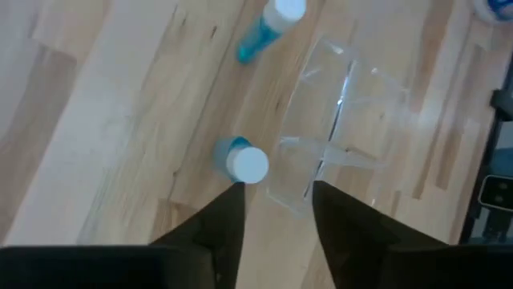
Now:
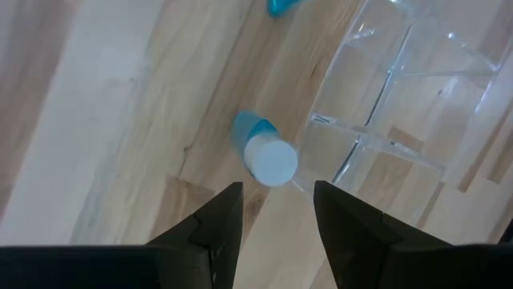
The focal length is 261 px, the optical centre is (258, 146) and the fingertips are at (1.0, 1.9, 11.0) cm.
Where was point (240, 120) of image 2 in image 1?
[220, 143]
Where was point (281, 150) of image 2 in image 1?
[255, 153]
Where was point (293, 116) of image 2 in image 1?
[265, 142]
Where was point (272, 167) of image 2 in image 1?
[248, 167]
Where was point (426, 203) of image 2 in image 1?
[389, 211]
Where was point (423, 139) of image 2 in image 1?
[376, 155]
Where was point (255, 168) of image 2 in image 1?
[235, 171]
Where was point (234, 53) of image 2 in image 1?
[212, 92]
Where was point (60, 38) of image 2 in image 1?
[67, 88]
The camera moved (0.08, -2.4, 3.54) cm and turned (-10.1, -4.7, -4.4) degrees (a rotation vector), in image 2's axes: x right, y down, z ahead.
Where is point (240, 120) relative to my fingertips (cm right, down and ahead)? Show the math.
Same point in image 1: (220, 143)
Lens distortion: small
With the camera's turn undone = (220, 143) rotated by (10.1, 4.7, 4.4) degrees = (243, 95)
Disparity in y = 95 − 120 = -25 px
Pixels from centre = 95 − 146 = -51 px
Depth = (focal length × move down − pixels from centre × move ahead) / disparity = (261 × (-2.4) − (-51) × 3.54) / (-25) = (-626.4 − (-180.54)) / (-25) = -445.86 / (-25) = 17.8 cm
Right of the camera = (x − centre x) × depth / focal length = (240 − 258) × 17.8 / 261 = -1.2 cm
Down from the camera = (y − centre y) × depth / focal length = (120 − 146) × 17.8 / 261 = -1.8 cm
Offset = (right, down, depth) − fingertips = (-1.2, -1.8, 17.8) − (1.0, 1.9, 11.0) = (-2.2, -3.7, 6.8) cm
Between the fingers? no
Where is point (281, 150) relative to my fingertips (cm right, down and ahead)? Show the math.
Same point in image 1: (255, 153)
Lens distortion: small
With the camera's turn undone = (255, 153) rotated by (10.1, 4.7, 4.4) degrees = (278, 107)
Disparity in y = 107 − 150 = -43 px
Pixels from centre = 107 − 146 = -39 px
Depth = (focal length × move down − pixels from centre × move ahead) / disparity = (261 × (-2.4) − (-39) × 3.54) / (-43) = (-626.4 − (-138.06)) / (-43) = -488.34 / (-43) = 11.4 cm
Right of the camera = (x − centre x) × depth / focal length = (281 − 258) × 11.4 / 261 = 1.0 cm
Down from the camera = (y − centre y) × depth / focal length = (150 − 146) × 11.4 / 261 = 0.2 cm
Offset = (right, down, depth) − fingertips = (1.0, 0.2, 11.4) − (1.0, 1.9, 11.0) = (0.0, -1.7, 0.4) cm
Between the fingers? maybe
